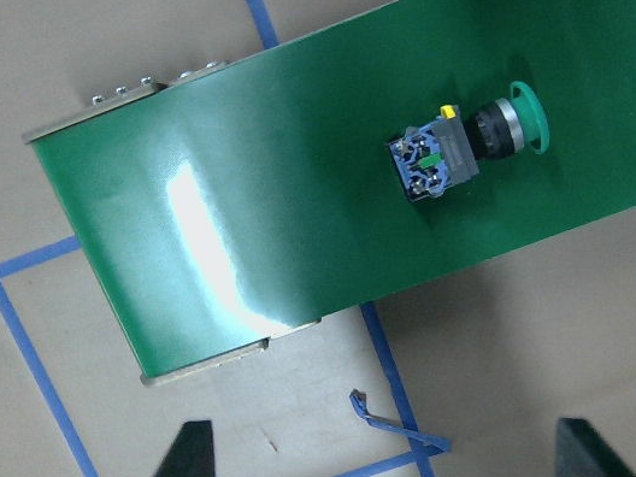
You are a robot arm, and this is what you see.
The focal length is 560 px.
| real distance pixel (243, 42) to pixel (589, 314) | 12.0 inches |
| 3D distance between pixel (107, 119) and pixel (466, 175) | 7.6 inches |
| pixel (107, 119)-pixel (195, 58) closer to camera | Pixel (107, 119) |
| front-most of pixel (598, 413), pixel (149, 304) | Pixel (149, 304) |
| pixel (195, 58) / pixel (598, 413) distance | 15.1 inches |
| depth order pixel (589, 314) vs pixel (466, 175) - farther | Pixel (589, 314) |
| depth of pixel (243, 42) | 14.1 inches |
